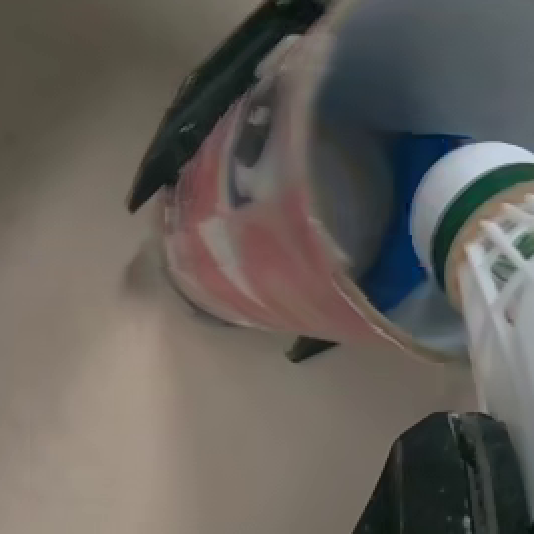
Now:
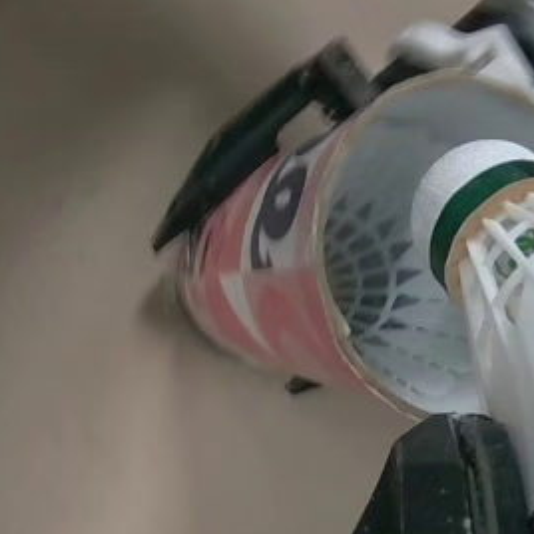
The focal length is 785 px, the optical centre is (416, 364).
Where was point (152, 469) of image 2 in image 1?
[160, 452]
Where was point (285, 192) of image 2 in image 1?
moved
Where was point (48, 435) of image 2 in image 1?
[43, 430]
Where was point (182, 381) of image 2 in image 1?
[177, 354]
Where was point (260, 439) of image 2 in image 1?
[268, 406]
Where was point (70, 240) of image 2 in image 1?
[32, 213]
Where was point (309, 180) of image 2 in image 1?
moved
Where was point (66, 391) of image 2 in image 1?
[55, 380]
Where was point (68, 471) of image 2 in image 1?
[71, 466]
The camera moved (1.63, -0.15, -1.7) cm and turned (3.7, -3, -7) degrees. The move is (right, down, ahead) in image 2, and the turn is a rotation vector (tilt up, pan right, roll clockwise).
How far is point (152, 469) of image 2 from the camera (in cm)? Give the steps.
Same point in image 1: (160, 452)
Lens distortion: small
Without the rotation = (160, 452) rotated by (-3.7, 3, 7) degrees = (191, 473)
Parallax in x = 191 - 152 = 39 px
Pixels from centre = 191 - 416 = -225 px
Depth = (focal length * move right - pixels from centre * move ahead) / parallax = (785 * 1.63 - (-225) * (-1.7)) / 39 = (1279.55 - 382.5) / 39 = 897.05 / 39 = 23.0 cm
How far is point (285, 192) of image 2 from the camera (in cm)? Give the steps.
Same point in image 1: it moved, so can't triangulate
Estimated depth ≈ 16.1 cm
